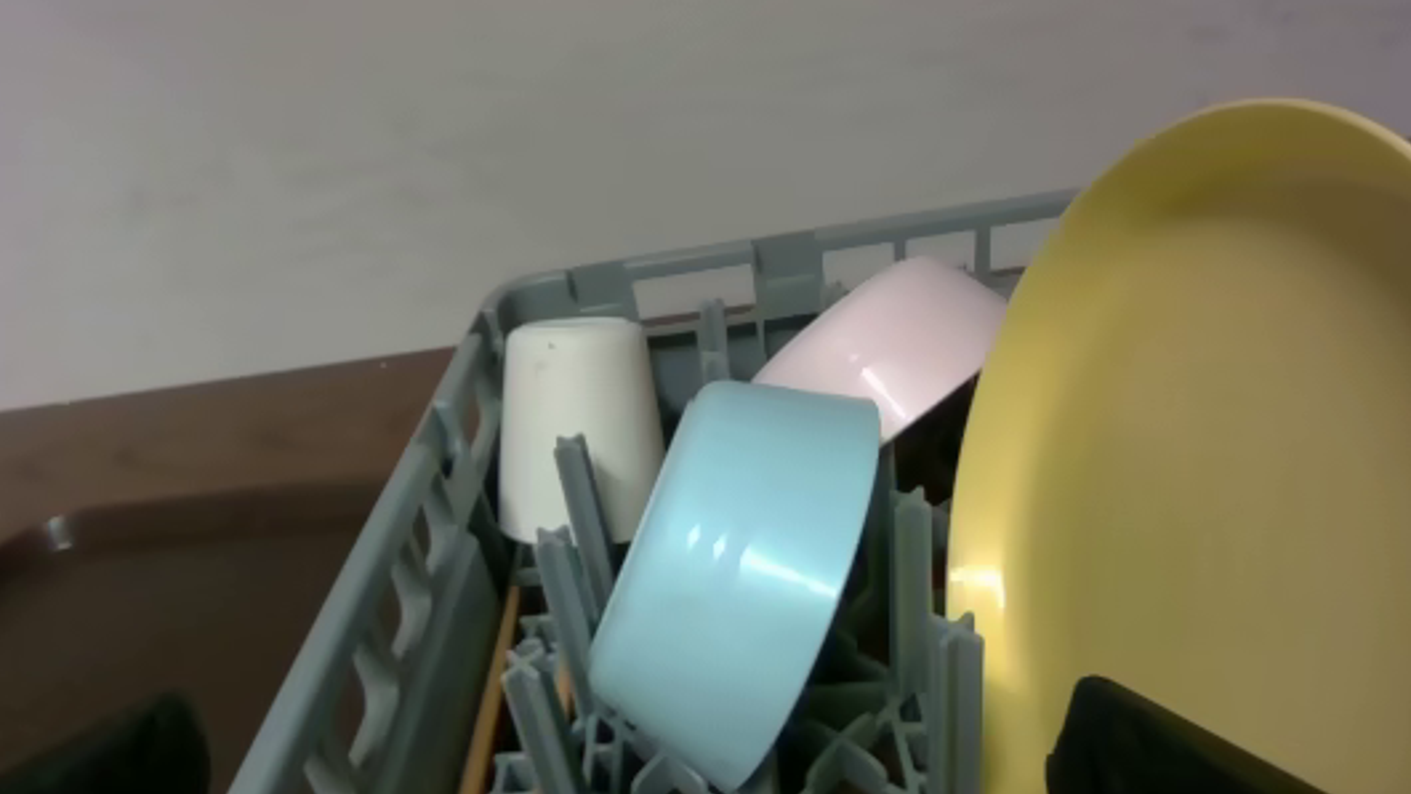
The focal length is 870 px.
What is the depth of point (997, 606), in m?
0.256
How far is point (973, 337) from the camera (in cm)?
28.4
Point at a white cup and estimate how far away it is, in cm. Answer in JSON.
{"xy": [579, 369], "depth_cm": 33.0}
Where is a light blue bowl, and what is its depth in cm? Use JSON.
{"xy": [714, 624], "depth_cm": 20.5}
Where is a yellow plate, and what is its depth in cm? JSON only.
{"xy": [1212, 552], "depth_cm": 19.1}
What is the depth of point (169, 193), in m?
0.607
